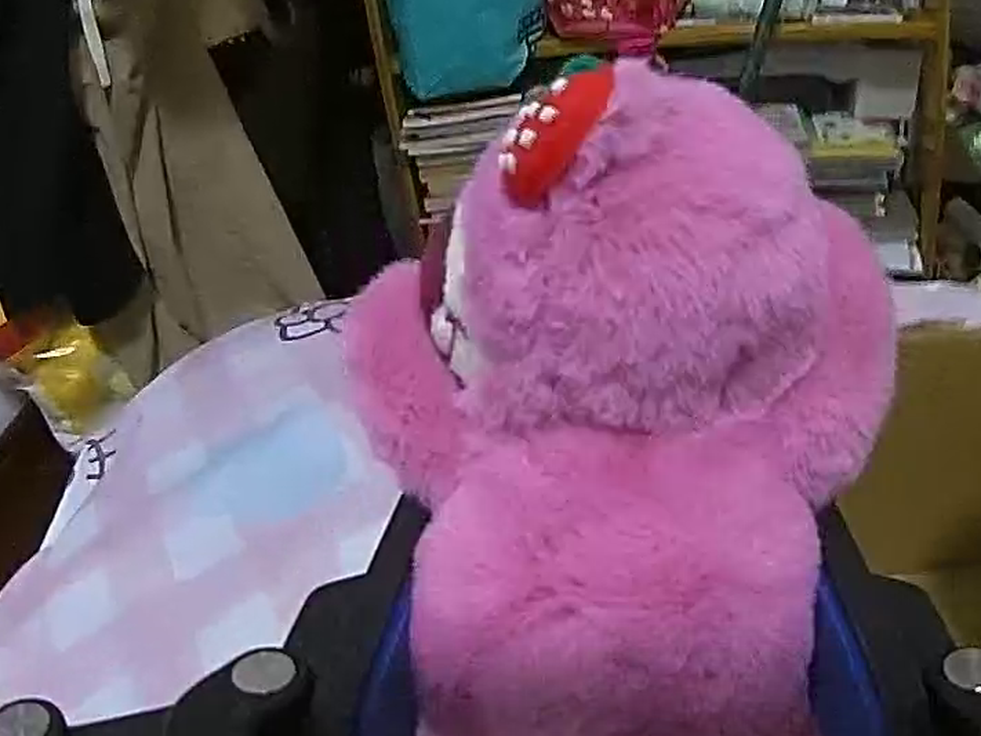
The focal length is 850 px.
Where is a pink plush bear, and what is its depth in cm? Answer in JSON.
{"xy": [647, 352], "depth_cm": 9.1}
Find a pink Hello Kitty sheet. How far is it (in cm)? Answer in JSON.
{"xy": [233, 489], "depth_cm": 36.9}
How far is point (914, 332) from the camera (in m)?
0.224
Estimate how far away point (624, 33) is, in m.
0.964
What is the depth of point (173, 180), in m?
0.932
